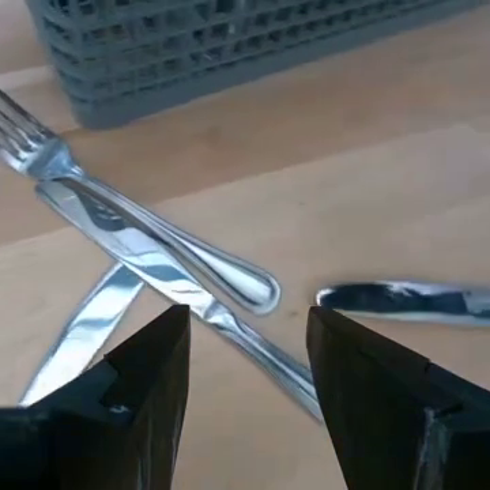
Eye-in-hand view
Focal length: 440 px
Prompt: Say whether the crossed fork at x=95, y=193 is left of the gripper. Reply YES or NO.
Response: YES

Prompt: How far forward is the crossed fork at x=95, y=193, measured from the fingertips along where the gripper points?
Response: 0.120 metres

Prompt: How far do you have to raise or lower the gripper, in its own frame, to point straight at the crossed fork at x=95, y=193?
Response: up: 0.006 metres

